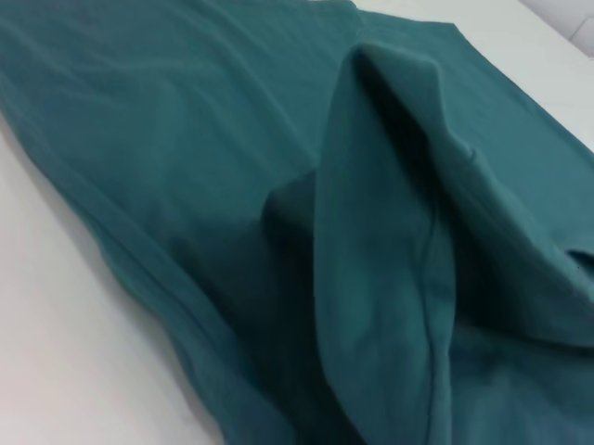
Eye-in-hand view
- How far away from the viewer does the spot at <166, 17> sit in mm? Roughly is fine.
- About 407 mm from the camera.
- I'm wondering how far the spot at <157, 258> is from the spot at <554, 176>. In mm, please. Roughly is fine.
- About 375 mm apart.
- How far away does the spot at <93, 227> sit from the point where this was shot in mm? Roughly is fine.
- It's roughly 241 mm from the lens.
